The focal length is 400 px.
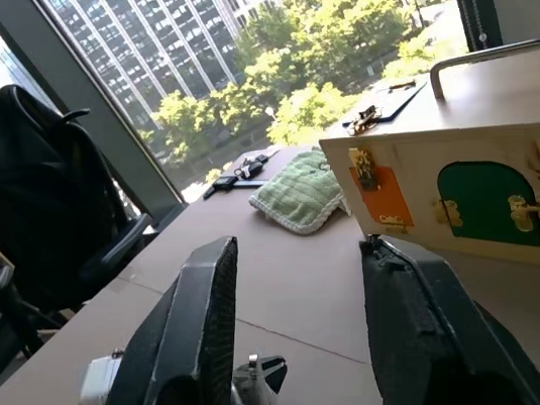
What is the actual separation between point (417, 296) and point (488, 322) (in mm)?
11

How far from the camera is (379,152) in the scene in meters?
0.35

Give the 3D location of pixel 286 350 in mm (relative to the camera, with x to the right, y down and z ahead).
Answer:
(14, 138, 371)

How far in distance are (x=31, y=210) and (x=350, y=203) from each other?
74.6 cm

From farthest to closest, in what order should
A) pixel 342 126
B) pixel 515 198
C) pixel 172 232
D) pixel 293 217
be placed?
pixel 172 232 > pixel 293 217 > pixel 342 126 > pixel 515 198

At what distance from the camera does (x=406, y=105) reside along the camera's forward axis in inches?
13.88

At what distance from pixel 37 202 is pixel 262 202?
0.57 metres

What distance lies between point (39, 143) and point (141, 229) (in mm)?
302

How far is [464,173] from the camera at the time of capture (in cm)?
30.3

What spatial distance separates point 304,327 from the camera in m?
0.39

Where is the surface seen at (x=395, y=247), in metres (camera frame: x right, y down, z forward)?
(0.026, 0.010, 0.087)

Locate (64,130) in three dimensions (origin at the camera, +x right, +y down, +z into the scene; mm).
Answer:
(-463, -160, 899)

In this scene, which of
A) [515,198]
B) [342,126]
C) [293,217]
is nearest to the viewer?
[515,198]

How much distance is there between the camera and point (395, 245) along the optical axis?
0.290ft

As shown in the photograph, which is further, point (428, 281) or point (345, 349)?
point (345, 349)

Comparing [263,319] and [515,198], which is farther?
[263,319]

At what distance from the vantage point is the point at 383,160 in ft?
1.16

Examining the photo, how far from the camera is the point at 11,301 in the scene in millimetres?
839

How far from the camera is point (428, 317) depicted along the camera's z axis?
0.214 ft

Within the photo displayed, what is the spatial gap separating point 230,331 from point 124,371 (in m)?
0.03

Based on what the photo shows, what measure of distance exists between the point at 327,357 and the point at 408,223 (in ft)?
0.47

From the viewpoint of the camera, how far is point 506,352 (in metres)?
0.06

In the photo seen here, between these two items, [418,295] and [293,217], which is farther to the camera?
[293,217]
